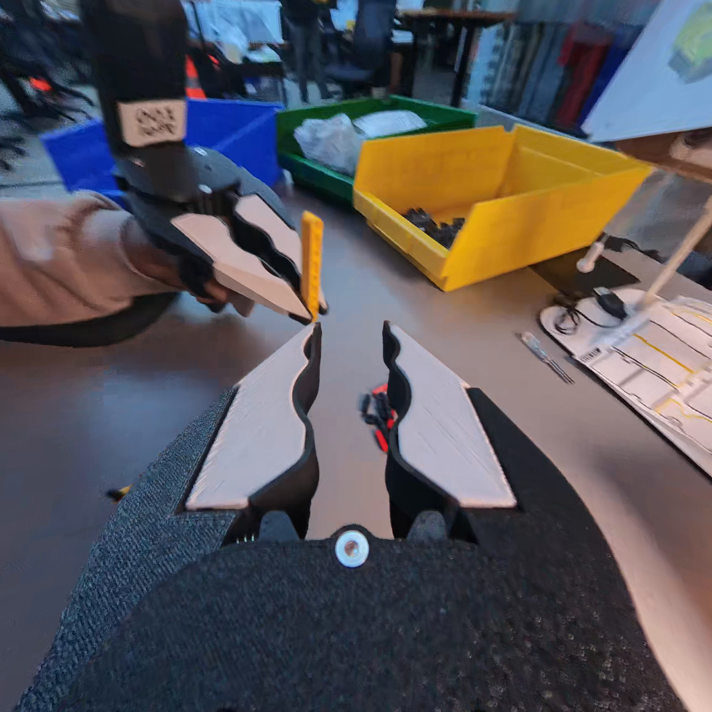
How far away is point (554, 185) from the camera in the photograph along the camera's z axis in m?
0.441

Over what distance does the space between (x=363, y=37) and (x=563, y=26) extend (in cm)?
261.1

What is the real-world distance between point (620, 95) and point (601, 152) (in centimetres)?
22.7

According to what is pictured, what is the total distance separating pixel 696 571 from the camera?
172 mm

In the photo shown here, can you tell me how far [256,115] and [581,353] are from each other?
2.049 ft

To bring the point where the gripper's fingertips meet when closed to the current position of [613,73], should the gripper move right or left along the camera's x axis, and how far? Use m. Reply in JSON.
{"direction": "right", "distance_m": 2.846}

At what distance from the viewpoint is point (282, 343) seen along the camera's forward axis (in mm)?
284

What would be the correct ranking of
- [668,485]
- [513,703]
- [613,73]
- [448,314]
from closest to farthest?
[513,703], [668,485], [448,314], [613,73]

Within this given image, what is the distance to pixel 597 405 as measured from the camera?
247mm

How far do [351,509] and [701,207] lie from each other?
141.21 inches

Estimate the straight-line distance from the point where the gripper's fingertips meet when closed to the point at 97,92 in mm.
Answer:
200

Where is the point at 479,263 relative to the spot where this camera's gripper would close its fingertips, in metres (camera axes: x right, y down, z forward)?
(0.136, -0.088, 0.178)

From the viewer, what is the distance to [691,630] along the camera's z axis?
0.155 meters

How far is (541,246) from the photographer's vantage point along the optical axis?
36.6 cm

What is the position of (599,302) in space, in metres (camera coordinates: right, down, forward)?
(0.267, -0.059, 0.327)

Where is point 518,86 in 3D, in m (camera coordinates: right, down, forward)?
(2.320, -3.849, 4.262)

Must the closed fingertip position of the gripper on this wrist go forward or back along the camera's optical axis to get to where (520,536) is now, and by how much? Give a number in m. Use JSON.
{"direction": "back", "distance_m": 0.095}

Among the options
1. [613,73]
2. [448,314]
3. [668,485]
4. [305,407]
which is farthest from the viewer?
[613,73]

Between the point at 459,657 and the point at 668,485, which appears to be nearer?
the point at 459,657

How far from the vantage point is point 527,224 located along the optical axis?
0.315 metres

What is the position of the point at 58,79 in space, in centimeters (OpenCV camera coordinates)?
(-346.8, -321.8, 347.7)

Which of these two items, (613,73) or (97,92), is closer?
(97,92)

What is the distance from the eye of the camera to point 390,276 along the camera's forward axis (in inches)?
14.29

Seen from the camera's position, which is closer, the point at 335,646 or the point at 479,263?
the point at 335,646

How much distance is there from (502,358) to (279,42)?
2.823m

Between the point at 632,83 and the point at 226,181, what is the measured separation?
29.0 centimetres

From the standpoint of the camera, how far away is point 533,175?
0.465 m
